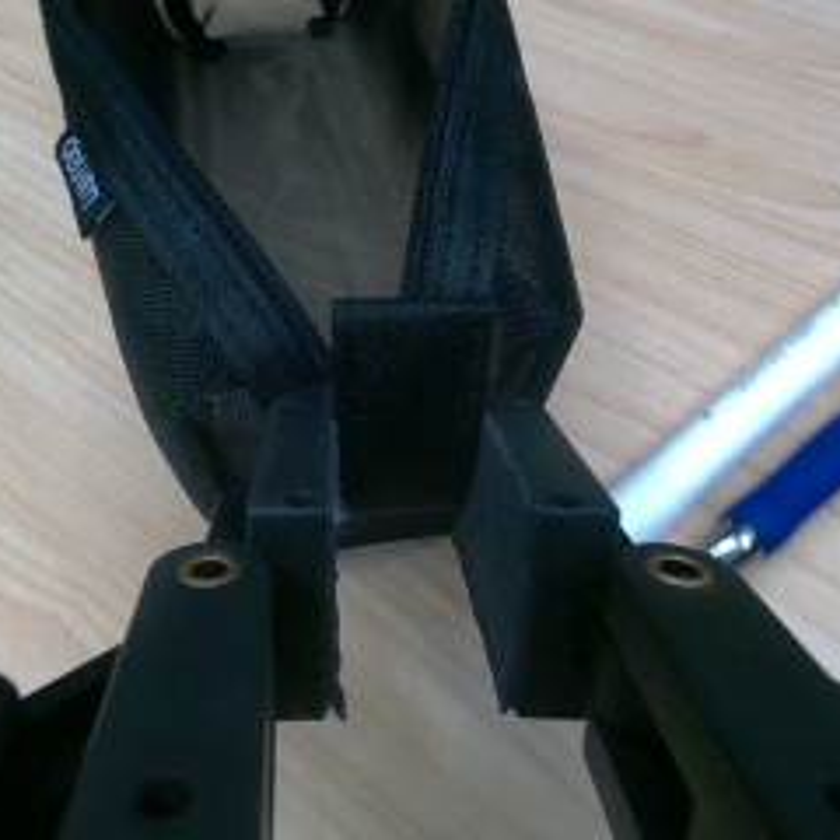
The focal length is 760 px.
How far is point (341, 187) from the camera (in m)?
0.214
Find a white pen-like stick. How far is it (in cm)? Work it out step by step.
Location: (666, 481)
Opposite edges: (781, 346), (819, 388)
Size in the image = sqrt((819 - 781)**2 + (388 - 346)**2) = 57 px
True size ~ 1.2 cm
Depth = focal length * true size / size in the image = 760 * 1.2 / 57 = 16.0 cm
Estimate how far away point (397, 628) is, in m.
0.146
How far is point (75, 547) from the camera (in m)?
0.159
